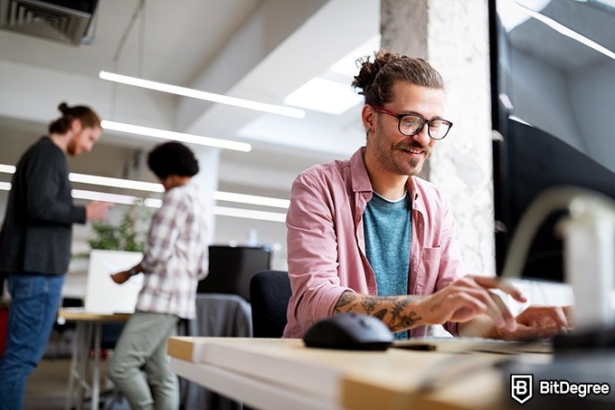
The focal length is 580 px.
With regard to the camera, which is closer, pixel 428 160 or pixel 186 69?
pixel 428 160

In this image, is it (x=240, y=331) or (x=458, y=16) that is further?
(x=240, y=331)

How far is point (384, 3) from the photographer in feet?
8.64

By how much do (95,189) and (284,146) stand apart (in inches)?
183

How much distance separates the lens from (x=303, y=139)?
8.11 m

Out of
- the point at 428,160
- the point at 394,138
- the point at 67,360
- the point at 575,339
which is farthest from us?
the point at 67,360

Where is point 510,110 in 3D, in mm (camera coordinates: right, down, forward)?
(218, -101, 619)

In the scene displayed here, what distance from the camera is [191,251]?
272 centimetres

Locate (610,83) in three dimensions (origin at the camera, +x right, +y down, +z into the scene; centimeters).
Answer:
(36, -14, 68)

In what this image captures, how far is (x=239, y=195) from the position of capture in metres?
11.4

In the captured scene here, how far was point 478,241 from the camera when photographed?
2.24m

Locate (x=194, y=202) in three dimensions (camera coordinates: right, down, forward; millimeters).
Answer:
(-533, -13, 2727)

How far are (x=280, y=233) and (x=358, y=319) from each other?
48.0 feet

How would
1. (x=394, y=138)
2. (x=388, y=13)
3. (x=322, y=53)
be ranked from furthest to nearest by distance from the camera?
(x=322, y=53) > (x=388, y=13) > (x=394, y=138)

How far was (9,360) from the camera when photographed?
2.47 meters

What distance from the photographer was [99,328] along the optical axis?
3.60m

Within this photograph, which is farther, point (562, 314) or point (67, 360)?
point (67, 360)

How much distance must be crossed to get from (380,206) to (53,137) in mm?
2039

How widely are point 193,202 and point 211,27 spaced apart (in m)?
3.52

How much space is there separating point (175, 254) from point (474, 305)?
2143 millimetres

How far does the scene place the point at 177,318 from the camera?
274 cm

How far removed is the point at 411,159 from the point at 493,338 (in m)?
0.41

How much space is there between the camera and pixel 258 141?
7.84 meters
